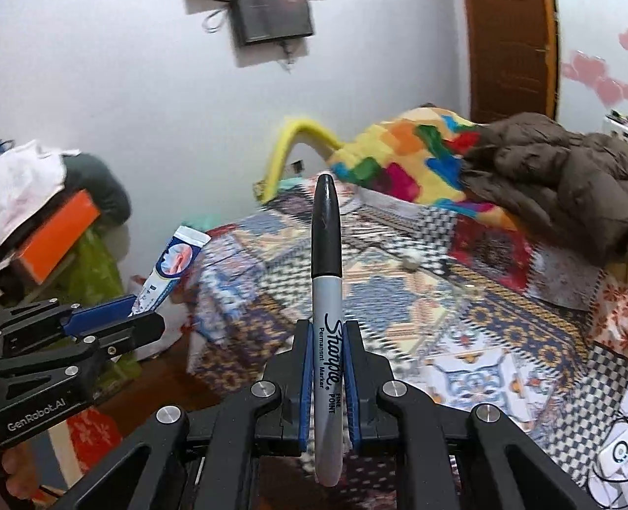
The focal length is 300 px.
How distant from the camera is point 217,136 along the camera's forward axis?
49.07 inches

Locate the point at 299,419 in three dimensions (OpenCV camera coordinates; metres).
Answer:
(-0.004, 0.042, 0.069)

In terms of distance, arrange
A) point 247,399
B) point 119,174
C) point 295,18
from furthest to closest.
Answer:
1. point 295,18
2. point 119,174
3. point 247,399

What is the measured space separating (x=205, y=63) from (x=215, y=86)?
0.408ft

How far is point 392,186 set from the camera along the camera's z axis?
2.703 feet

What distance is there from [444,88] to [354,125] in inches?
48.26

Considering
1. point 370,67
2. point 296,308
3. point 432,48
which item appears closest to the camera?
point 296,308

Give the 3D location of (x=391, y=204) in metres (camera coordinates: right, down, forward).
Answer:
(0.211, -0.139, 0.803)

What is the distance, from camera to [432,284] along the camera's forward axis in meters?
0.52

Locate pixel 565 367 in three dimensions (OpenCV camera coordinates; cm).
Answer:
(39.2, 17.6, 32.6)

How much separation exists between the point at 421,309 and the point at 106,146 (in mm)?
1219

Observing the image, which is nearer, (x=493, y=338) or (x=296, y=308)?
(x=493, y=338)

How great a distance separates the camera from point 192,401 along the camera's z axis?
89.1cm

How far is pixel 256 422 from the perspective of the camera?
68 millimetres

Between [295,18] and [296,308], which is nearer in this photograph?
[296,308]

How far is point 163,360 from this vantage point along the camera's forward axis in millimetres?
1041

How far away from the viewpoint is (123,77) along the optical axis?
0.85 metres

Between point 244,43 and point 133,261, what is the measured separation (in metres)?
1.08

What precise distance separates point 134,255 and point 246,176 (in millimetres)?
658

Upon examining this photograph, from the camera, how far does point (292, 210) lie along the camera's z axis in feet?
2.72

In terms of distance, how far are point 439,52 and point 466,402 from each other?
8.635 ft

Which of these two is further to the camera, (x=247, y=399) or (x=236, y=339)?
(x=236, y=339)

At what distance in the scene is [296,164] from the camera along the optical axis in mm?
1598
